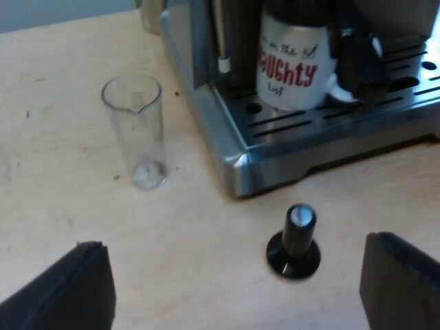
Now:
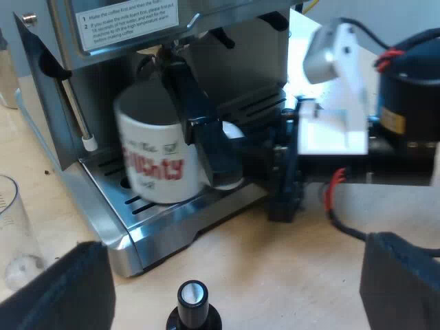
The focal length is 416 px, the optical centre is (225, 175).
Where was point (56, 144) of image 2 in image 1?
[193, 62]
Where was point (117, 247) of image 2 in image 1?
[234, 165]
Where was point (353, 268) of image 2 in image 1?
out of view
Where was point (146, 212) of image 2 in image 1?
[265, 136]
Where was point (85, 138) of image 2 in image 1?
[222, 58]
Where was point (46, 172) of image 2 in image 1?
[176, 93]
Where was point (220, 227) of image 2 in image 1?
[331, 171]
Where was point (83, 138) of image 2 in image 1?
[219, 58]
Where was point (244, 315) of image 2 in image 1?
[344, 256]
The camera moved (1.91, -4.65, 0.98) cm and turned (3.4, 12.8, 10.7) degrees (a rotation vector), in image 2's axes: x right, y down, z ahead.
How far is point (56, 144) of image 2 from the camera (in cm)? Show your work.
Match in image 1: (193, 62)
Lens distortion: small
Without the rotation = (193, 62) rotated by (-3.4, -12.8, -10.7) degrees = (79, 100)
Shift in y = 100 − 144 = -44 px
Pixels from centre = 100 − 175 = -75 px
Depth = (focal length × move down − pixels from centre × move ahead) / shift = (416 × (-4.65) − (-75) × 0.98) / (-44) = (-1934.4 − (-73.5)) / (-44) = -1860.9 / (-44) = 42.3 cm
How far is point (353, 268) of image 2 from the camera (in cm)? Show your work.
Match in image 1: out of view, so can't triangulate
Depth ≈ 43.2 cm
